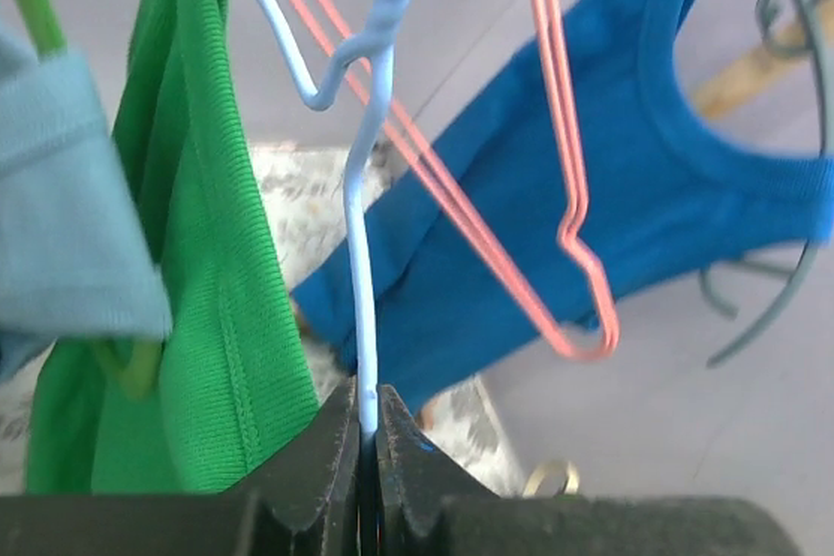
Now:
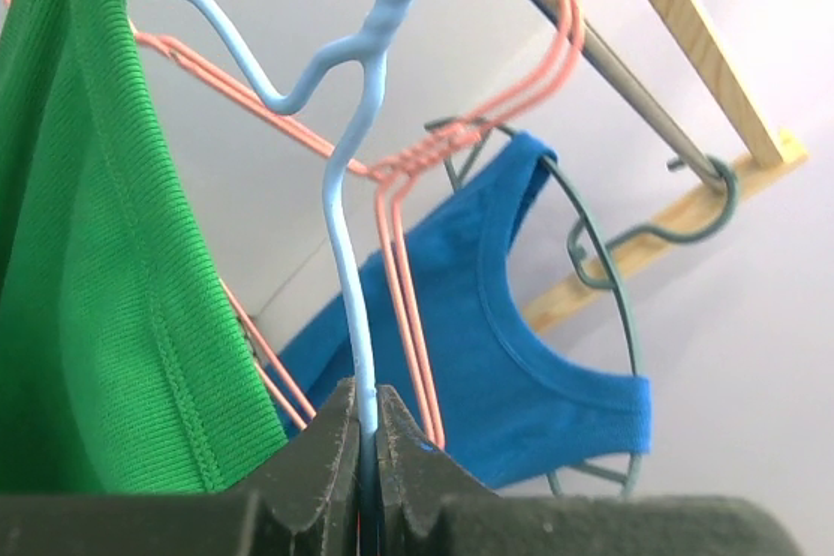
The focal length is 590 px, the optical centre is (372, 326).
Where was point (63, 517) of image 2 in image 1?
on the gripper
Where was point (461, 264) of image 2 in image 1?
[620, 47]
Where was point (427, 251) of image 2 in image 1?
[580, 35]
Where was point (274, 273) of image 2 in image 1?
[413, 94]
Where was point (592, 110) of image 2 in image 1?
out of view
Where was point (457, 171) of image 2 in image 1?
out of view
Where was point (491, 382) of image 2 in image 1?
[644, 177]
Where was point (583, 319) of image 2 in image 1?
[764, 119]
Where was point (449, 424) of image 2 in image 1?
[593, 224]
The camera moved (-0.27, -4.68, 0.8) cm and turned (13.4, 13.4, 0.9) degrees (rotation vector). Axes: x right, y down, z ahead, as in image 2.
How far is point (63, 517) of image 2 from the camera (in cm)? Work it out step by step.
In image 1: it moves with the camera, so can't triangulate
Depth ≈ 3.3 cm
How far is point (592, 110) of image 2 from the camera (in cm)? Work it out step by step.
In image 1: out of view, so can't triangulate
Depth ≈ 57.3 cm
